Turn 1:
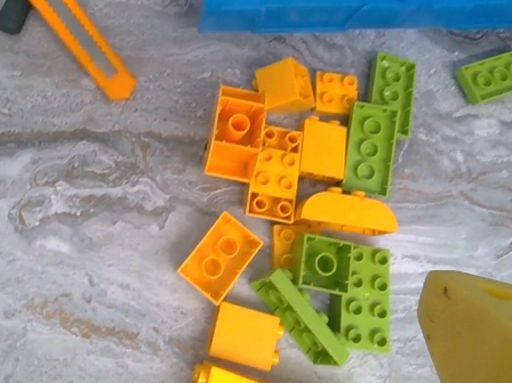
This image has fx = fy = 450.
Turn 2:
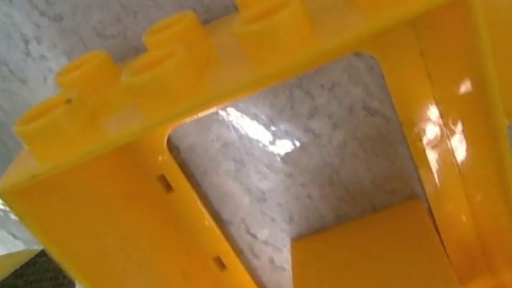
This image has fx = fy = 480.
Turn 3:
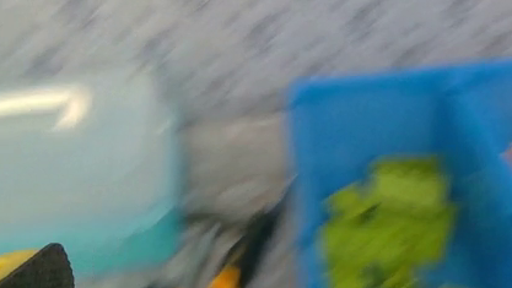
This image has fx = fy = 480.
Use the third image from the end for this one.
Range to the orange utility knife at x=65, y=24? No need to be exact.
322 millimetres
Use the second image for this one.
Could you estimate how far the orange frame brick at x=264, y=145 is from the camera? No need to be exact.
99 millimetres
